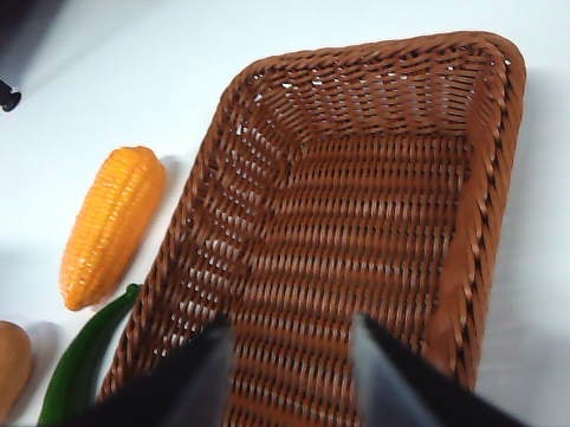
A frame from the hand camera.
<question>What distance separates the spot at (388,311) from the camera?</question>
<answer>Approximately 0.307 meters.</answer>
<question>At what distance from the camera does the spot at (318,43) appear?</question>
<answer>Approximately 0.469 meters.</answer>
<question>Where along the depth axis is the spot at (543,65), counting from the camera?</question>
<answer>Approximately 0.356 meters.</answer>
<question>Which is the more faraway one, the spot at (84,129) or the spot at (394,63)?</question>
<answer>The spot at (84,129).</answer>
